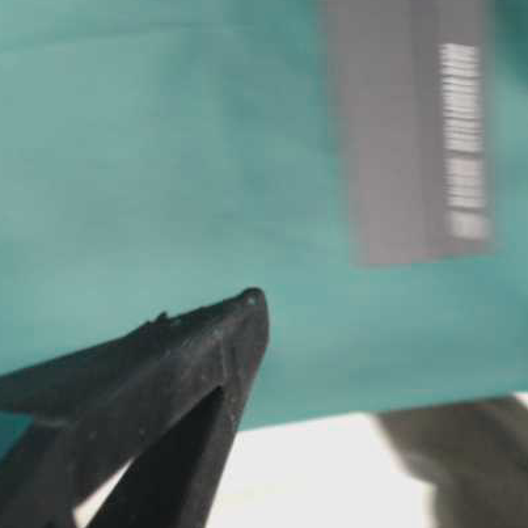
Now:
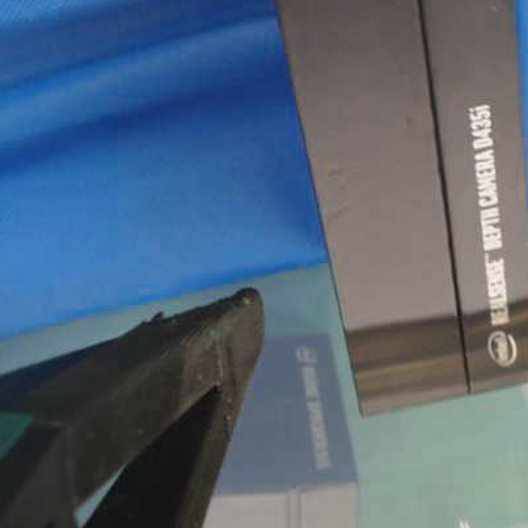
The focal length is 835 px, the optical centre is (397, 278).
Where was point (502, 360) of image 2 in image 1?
out of view
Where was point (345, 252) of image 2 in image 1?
out of view
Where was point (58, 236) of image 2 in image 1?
out of view
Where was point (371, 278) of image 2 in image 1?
out of view
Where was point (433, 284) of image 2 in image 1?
out of view
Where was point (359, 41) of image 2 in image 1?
out of view
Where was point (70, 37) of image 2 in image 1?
out of view
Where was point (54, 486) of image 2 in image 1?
on the gripper
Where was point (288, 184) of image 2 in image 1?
out of view
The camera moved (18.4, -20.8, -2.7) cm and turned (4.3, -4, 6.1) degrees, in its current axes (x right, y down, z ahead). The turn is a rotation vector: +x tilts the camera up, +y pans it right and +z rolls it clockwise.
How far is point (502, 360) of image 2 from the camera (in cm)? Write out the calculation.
Same point in image 1: out of view, so can't triangulate
Depth: about 23.0 cm
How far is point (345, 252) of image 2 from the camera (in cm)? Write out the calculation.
Same point in image 1: out of view, so can't triangulate
Depth: about 20.8 cm
